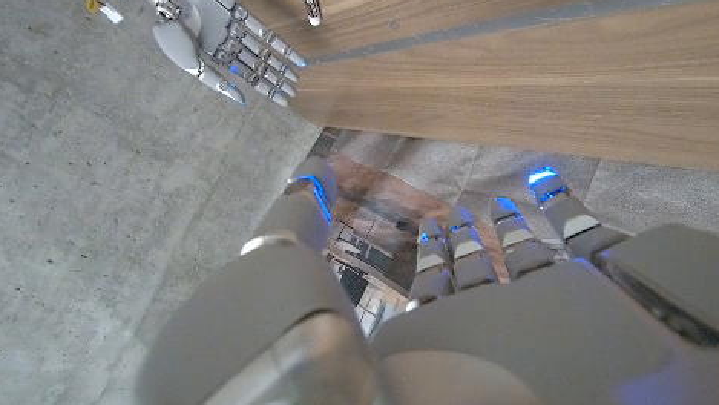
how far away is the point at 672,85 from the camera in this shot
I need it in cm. Maybe 31.6 centimeters.
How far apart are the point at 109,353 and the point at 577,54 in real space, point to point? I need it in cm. It comes to 112.4 centimeters.
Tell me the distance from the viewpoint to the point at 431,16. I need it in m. Close to 0.409 meters.
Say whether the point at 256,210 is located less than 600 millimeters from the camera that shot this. no
